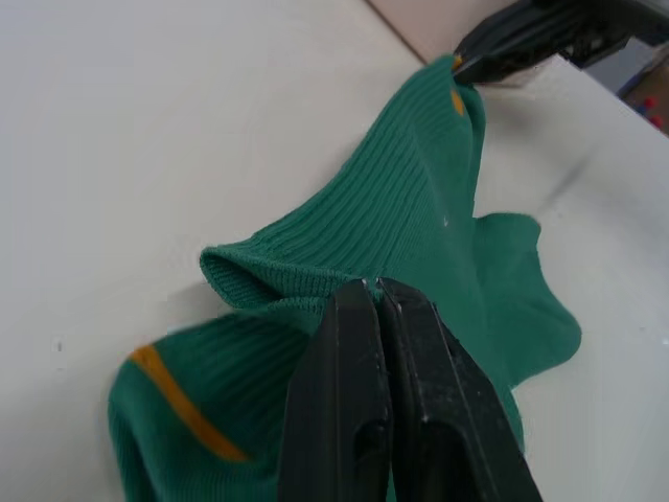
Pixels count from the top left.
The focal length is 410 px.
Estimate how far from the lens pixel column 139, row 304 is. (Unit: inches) That's 5.1 inches.
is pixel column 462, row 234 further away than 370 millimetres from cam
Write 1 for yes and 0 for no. 0
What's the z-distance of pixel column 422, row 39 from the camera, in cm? 31.0 centimetres or so.
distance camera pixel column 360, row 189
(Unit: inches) Roughly 6.0 inches from the viewpoint.
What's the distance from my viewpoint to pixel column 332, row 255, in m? Roughly 0.132 metres.
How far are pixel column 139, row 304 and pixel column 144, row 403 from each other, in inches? Just about 1.5 inches.
